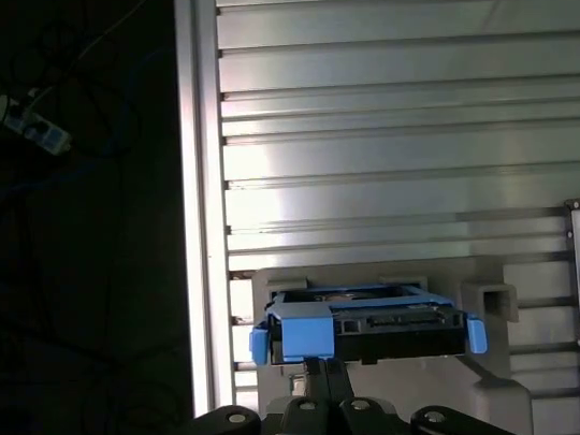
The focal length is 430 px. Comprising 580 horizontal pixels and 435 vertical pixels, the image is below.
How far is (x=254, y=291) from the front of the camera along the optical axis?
1.203 ft

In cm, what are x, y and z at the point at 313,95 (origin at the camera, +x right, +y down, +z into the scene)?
(2.1, -10.9, 37.8)

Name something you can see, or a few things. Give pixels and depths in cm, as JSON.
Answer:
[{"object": "grey cradle", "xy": [419, 382], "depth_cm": 35.9}, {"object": "ribbed table", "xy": [387, 111], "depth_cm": 37.5}]

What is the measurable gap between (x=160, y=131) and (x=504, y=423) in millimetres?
1161

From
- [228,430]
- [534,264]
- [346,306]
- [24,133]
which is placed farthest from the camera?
[24,133]

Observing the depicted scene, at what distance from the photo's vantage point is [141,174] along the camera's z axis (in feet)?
3.976

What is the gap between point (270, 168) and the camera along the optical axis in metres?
0.376

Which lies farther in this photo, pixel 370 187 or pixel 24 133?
pixel 24 133

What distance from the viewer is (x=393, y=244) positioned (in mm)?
372

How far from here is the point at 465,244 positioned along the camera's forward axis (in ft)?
1.213

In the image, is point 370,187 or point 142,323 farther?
point 142,323

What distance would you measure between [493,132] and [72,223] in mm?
1157

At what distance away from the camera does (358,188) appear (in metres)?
0.374

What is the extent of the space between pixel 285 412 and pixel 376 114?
0.313 m

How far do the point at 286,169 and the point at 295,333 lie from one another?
0.190 metres

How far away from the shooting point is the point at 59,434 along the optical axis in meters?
1.203

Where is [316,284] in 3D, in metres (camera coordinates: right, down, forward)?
(0.023, 0.057, 0.366)

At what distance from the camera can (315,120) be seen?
377 mm
